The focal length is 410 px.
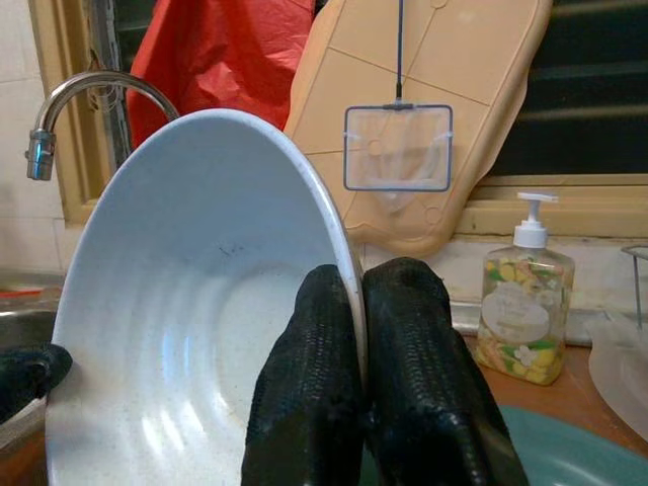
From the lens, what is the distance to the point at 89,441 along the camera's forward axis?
0.173 meters

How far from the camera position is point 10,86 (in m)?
0.660

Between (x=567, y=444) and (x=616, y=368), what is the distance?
0.556 feet

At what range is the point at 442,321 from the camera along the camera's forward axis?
0.222 ft

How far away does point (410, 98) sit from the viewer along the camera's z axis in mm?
499

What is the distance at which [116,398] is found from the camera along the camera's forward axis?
7.26 inches

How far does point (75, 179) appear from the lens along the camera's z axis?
67.3 centimetres

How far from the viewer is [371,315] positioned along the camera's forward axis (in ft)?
0.249

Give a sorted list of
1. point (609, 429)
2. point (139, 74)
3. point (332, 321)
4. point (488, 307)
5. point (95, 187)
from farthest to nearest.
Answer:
point (95, 187), point (139, 74), point (488, 307), point (609, 429), point (332, 321)

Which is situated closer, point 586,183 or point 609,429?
point 609,429

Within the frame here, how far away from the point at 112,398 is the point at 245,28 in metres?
0.546

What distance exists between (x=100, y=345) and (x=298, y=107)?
428mm

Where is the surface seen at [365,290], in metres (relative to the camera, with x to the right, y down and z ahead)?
(0.009, 0.010, 0.083)

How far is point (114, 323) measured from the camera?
193 millimetres

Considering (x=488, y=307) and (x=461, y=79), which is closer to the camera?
(x=488, y=307)

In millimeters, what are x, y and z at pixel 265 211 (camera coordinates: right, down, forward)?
(-22, -11, 158)

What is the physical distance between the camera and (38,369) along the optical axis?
173 millimetres

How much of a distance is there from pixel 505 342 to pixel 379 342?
383 mm

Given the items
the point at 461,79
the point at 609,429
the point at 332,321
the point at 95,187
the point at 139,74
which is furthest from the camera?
the point at 95,187

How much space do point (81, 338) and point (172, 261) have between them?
54 mm

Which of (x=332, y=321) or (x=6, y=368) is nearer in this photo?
(x=332, y=321)

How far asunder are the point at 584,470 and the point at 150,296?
0.274 metres

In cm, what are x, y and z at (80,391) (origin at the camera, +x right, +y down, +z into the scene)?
(-11.0, 6.9, 18.2)
